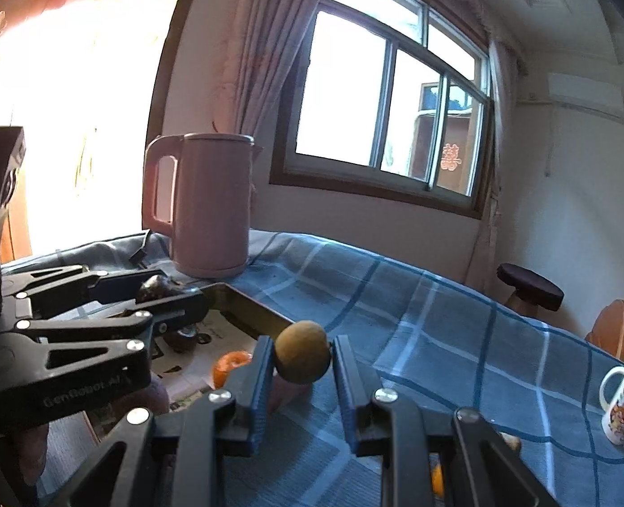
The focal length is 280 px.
Which sits closer to the camera, point (290, 302) or point (327, 202), in this frame? Reply in plain English.
Answer: Weighing point (290, 302) against point (327, 202) for camera distance, the nearer is point (290, 302).
Point (350, 207) is how far from the camera? A rough figure will do. Reply in plain English.
Answer: The distance between the lens and point (350, 207) is 5 ft.
Point (292, 190) from point (290, 302), distance? A rough figure will do. Reply in plain English.
Answer: Between point (292, 190) and point (290, 302), the distance is 3 ft.
does the camera sit more than 0.4 ft from point (245, 444)
Answer: Nope.
